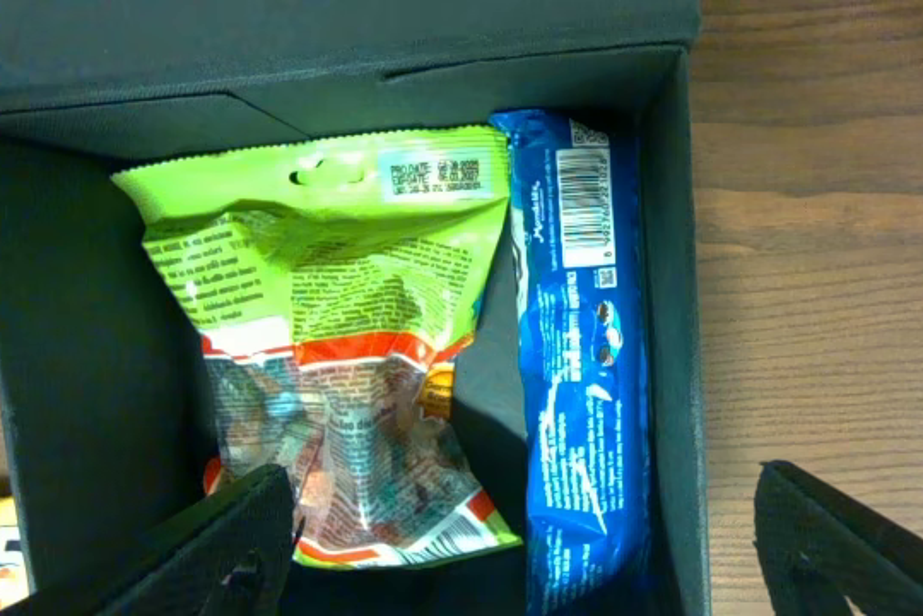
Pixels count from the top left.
Query: Robot, is the green packet at [322, 238] under 7cm from your finger tips? Write 1 for yes and 0 for no.
Result: 0
Query: How far apart are the jaw tips and the lid at [64, 52], in cm?
Result: 16.5
